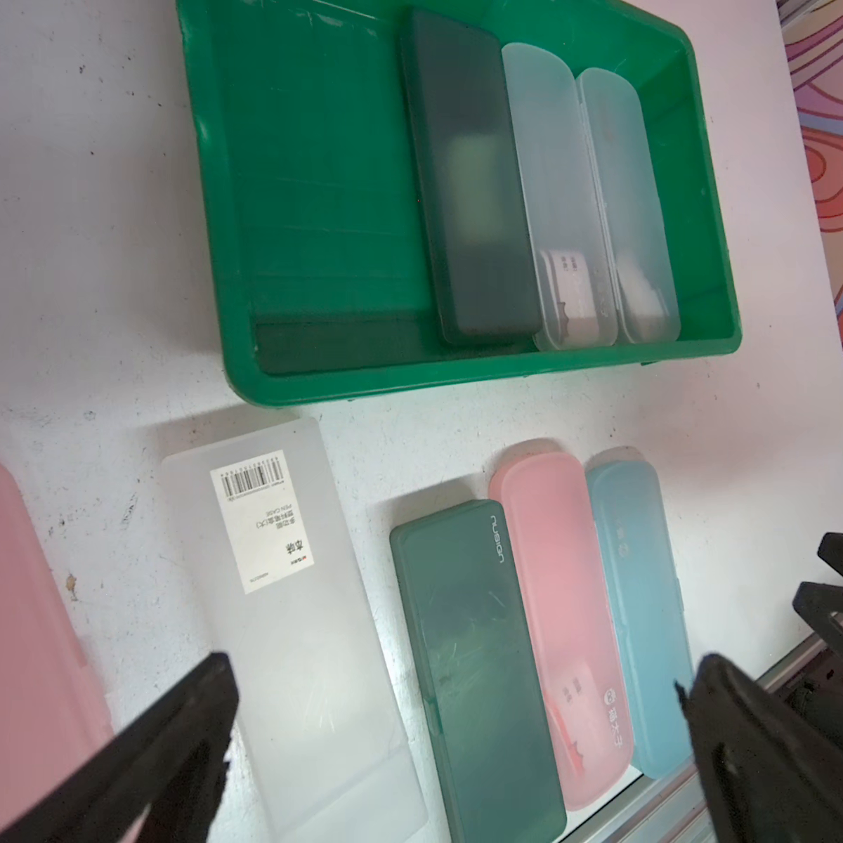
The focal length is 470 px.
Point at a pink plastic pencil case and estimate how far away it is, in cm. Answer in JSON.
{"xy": [540, 489], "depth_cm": 31.7}
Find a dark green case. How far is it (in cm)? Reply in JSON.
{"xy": [452, 551], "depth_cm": 27.0}
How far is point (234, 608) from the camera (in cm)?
21.2
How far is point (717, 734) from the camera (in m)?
0.084
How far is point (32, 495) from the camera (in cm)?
20.1
